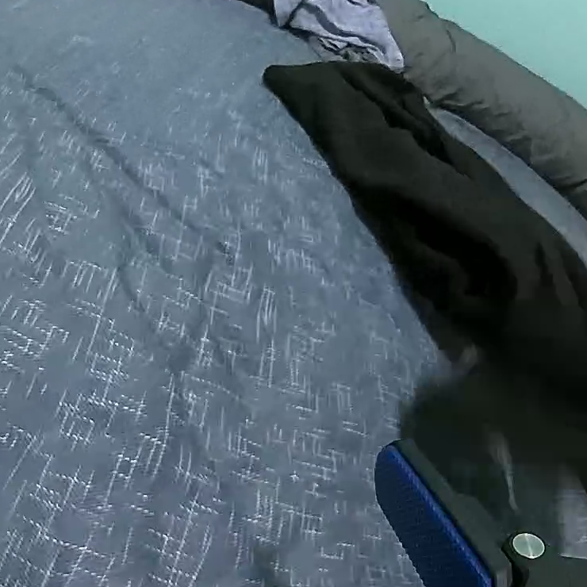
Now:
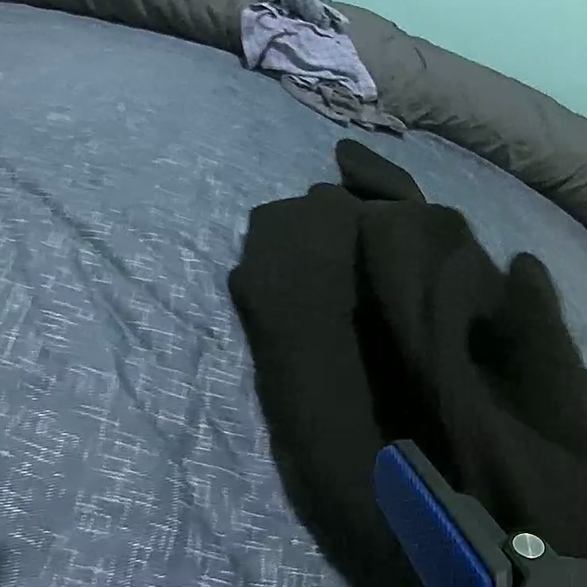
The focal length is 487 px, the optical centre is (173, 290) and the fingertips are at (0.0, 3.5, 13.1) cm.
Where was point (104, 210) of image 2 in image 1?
[120, 122]
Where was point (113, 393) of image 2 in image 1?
[111, 292]
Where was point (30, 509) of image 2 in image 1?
[5, 404]
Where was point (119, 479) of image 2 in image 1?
[108, 381]
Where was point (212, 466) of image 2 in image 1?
[211, 384]
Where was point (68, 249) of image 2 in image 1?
[79, 151]
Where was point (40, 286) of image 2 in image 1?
[45, 180]
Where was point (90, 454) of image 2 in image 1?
[80, 351]
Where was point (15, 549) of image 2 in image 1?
out of view
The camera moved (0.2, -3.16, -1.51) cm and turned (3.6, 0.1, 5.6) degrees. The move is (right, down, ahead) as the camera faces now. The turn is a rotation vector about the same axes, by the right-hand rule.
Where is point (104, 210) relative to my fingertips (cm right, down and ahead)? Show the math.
Same point in image 1: (120, 122)
Lens distortion: too large to triangulate
Depth ≈ 32.2 cm
Right of the camera = (x − centre x) × depth / focal length = (104 − 173) × 32.2 / 487 = -4.6 cm
Down from the camera = (y − centre y) × depth / focal length = (210 − 290) × 32.2 / 487 = -5.3 cm
From the fingertips = (right, down, depth) − fingertips = (-4.6, -5.3, 32.2) − (0.0, 3.5, 13.1) = (-4.6, -8.8, 19.1) cm
Is that point where the fingertips would close? no
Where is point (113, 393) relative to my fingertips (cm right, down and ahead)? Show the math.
Same point in image 1: (111, 292)
Lens distortion: small
Corrected for the turn = (111, 292) rotated by (-3.6, -0.1, -5.6) degrees = (112, 329)
Disparity in y = 329 − 393 = -64 px
Pixels from centre = 329 − 290 = 39 px
Depth = (focal length × move down − pixels from centre × move ahead) / disparity = (487 × (-3.16) − 39 × (-1.51)) / (-64) = (-1538.92 − (-58.89)) / (-64) = -1480.03 / (-64) = 23.1 cm
Right of the camera = (x − centre x) × depth / focal length = (113 − 173) × 23.1 / 487 = -2.8 cm
Down from the camera = (y − centre y) × depth / focal length = (393 − 290) × 23.1 / 487 = 4.9 cm
From the fingertips = (right, down, depth) − fingertips = (-2.8, 4.9, 23.1) − (0.0, 3.5, 13.1) = (-2.8, 1.4, 10.0) cm
Is that point where the fingertips would close? no
